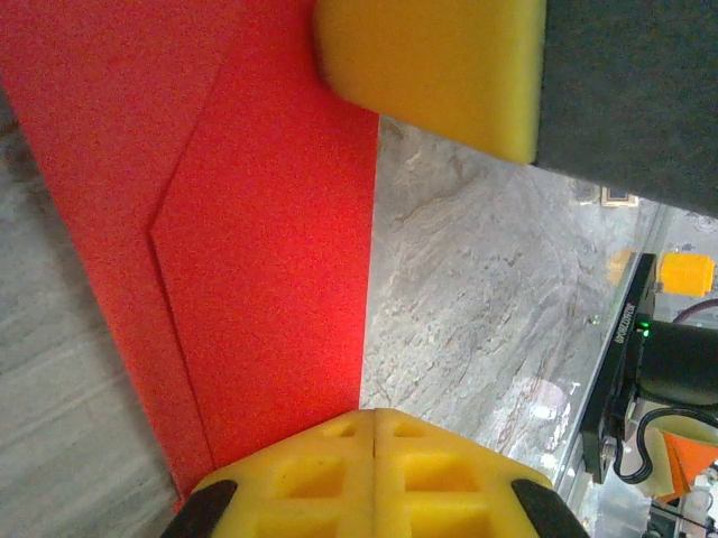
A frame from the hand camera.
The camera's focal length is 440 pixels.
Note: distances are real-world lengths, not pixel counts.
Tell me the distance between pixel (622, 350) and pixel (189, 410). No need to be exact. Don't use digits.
Three hundred twenty-five millimetres

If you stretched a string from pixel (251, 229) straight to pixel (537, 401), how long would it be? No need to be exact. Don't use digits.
One hundred seventy-six millimetres

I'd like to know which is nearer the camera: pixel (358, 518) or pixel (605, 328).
Pixel (358, 518)

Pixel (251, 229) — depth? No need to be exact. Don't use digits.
Seventy millimetres

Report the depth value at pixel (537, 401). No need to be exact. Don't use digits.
Two hundred one millimetres

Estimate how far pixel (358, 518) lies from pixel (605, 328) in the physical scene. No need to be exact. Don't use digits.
Two hundred ninety-six millimetres

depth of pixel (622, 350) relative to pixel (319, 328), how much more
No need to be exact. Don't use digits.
Two hundred twenty-seven millimetres

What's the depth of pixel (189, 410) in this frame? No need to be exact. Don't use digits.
Sixty-six millimetres

